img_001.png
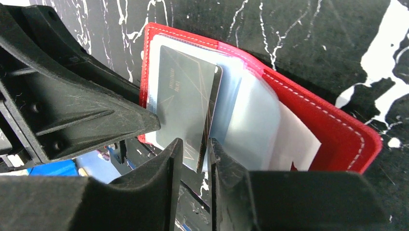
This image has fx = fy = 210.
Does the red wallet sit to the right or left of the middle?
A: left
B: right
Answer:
B
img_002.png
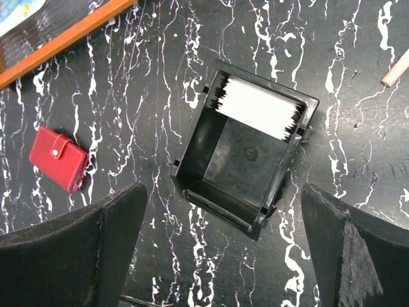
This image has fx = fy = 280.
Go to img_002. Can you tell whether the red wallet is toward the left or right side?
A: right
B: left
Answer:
B
